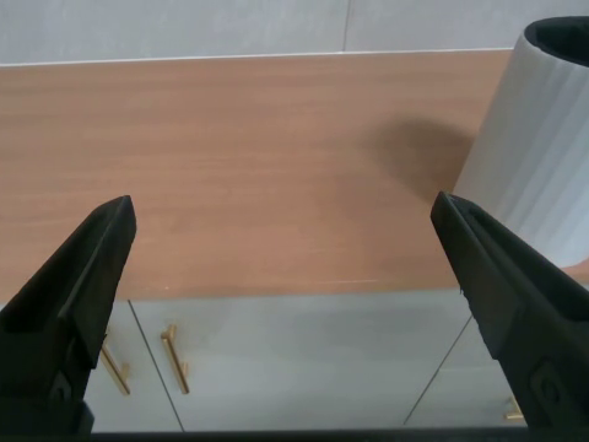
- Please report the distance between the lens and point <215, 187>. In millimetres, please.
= 504
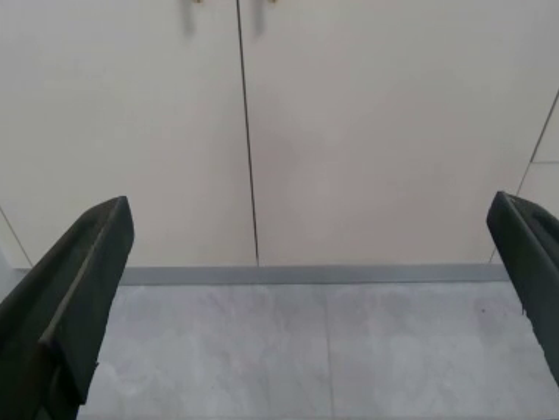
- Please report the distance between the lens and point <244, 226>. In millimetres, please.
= 799
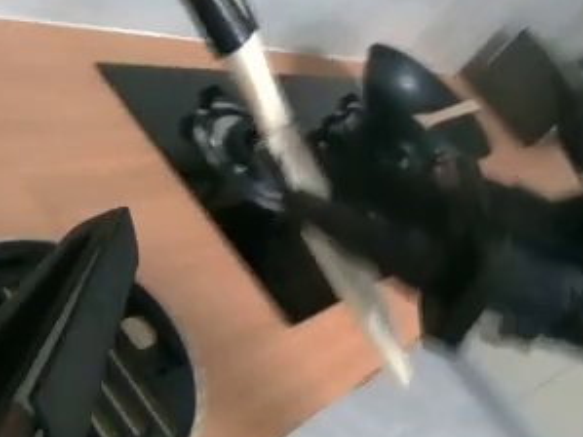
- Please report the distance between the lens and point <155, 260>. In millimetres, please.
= 660
